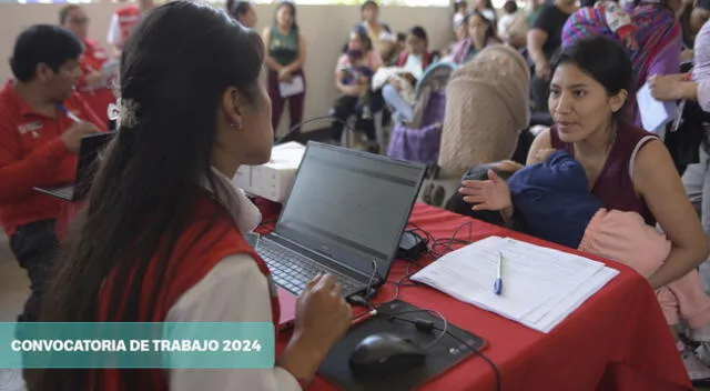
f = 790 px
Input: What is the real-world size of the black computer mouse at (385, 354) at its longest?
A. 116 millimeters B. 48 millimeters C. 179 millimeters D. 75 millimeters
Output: A.
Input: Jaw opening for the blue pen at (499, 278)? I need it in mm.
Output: 8 millimeters
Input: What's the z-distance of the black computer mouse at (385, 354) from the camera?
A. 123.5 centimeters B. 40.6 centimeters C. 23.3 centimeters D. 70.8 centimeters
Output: A.
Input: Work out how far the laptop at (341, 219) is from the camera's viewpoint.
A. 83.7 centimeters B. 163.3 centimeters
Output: B.
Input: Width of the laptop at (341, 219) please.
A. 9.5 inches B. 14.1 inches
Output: B.
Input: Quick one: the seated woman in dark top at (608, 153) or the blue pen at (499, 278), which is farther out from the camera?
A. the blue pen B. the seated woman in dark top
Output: B.
